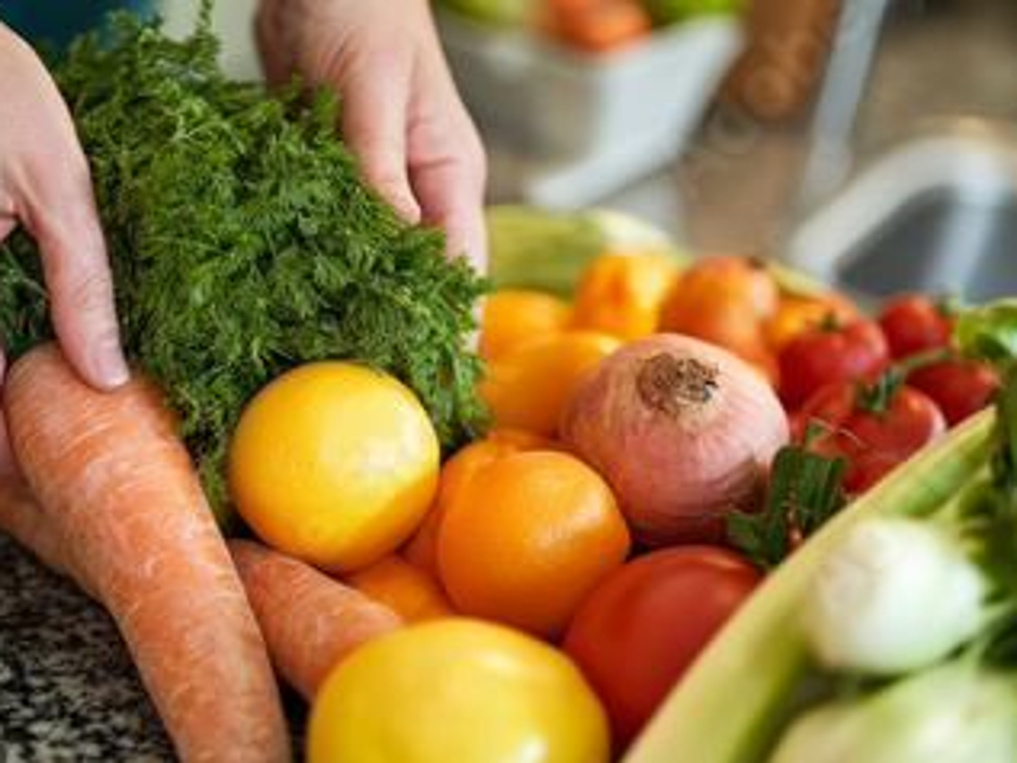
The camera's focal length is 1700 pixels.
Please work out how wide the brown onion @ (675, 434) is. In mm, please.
73 millimetres
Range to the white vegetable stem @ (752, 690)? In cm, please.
47.2 centimetres
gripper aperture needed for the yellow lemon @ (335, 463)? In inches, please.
2.8 inches
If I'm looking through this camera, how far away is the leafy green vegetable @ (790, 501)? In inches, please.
22.1 inches
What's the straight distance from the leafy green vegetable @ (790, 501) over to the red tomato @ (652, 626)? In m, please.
0.072 metres
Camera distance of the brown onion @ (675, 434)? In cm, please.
57.7 centimetres
